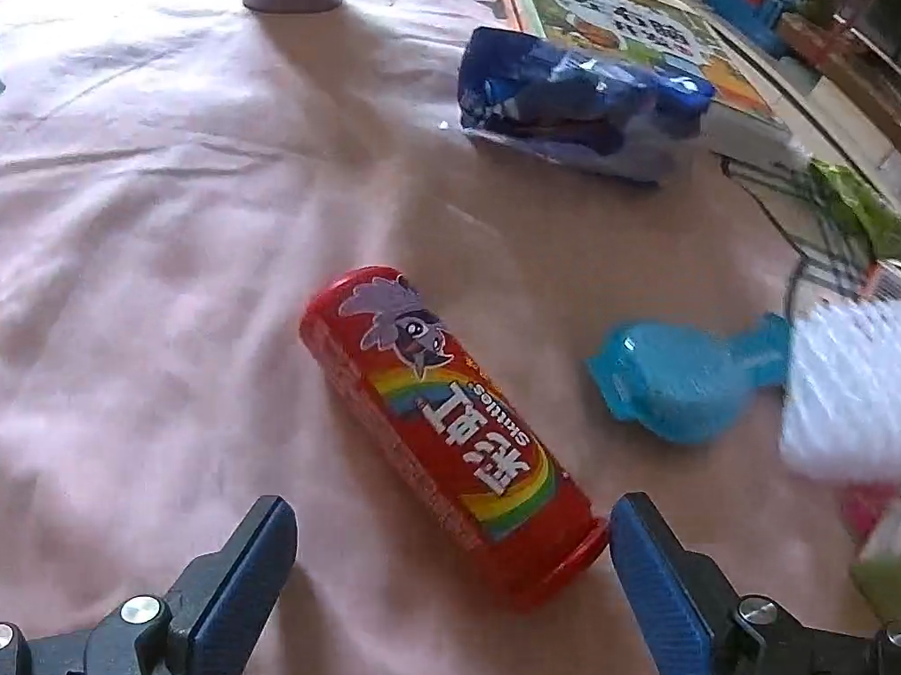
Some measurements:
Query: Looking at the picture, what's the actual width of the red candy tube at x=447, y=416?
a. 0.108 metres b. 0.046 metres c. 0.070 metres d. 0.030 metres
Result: d
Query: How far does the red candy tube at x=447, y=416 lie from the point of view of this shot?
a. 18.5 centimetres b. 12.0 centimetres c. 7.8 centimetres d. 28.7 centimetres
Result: b
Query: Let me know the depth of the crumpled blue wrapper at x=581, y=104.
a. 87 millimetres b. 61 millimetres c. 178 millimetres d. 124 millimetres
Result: c
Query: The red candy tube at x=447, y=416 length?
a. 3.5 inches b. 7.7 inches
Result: a
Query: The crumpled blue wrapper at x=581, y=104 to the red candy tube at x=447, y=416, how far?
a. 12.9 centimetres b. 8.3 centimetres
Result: a
